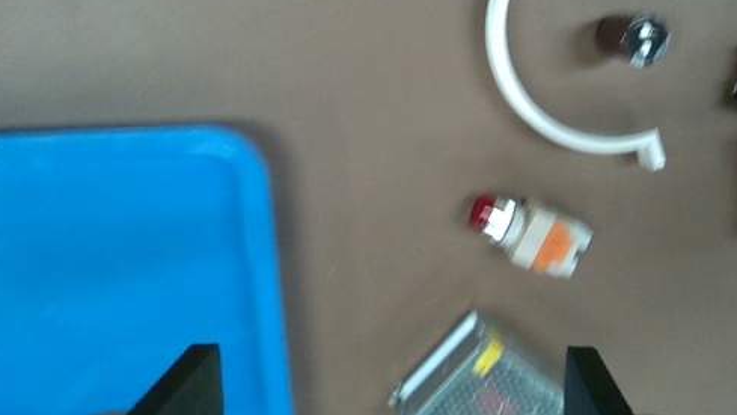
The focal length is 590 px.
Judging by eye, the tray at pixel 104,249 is 15.6 inches from the camera.
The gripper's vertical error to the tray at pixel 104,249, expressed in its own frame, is 0.8 inches down.
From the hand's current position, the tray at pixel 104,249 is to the left.
